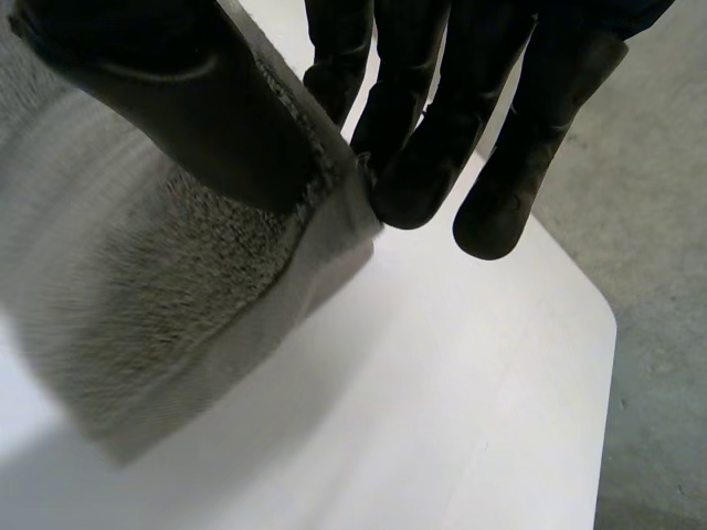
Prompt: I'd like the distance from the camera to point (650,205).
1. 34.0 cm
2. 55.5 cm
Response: 2

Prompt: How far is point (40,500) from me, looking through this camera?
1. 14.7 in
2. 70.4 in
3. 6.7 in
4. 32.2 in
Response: 3

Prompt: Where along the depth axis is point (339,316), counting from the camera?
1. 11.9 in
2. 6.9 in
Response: 1

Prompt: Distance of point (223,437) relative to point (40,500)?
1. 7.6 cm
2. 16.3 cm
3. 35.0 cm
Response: 1

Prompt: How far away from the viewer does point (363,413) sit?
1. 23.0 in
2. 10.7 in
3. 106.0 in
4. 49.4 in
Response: 2

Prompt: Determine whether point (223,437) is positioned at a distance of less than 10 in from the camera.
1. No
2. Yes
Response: 2

